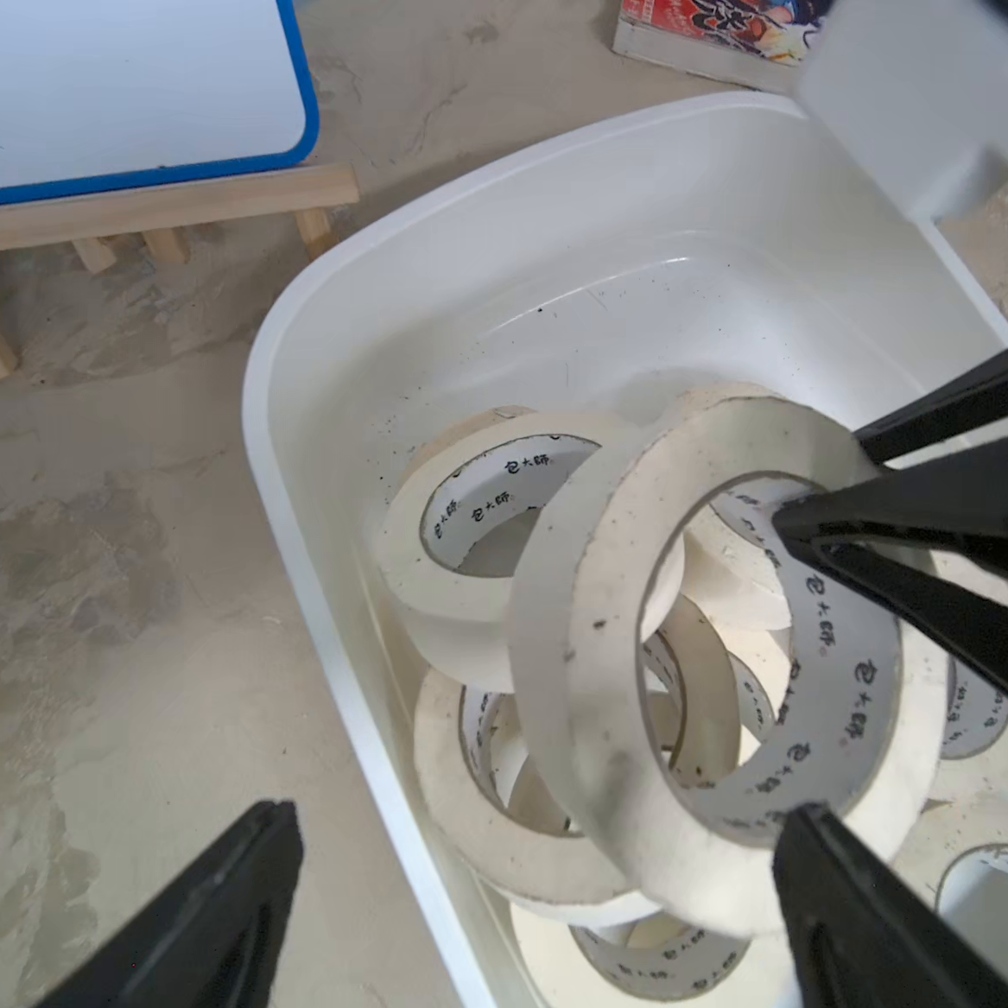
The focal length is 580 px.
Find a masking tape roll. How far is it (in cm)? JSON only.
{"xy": [706, 984], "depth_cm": 20.5}
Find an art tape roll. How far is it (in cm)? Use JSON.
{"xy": [856, 750], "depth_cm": 15.2}
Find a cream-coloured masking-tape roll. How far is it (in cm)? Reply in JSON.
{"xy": [493, 477], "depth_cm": 24.5}
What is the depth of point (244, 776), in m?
0.271
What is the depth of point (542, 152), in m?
0.252
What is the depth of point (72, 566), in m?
0.283
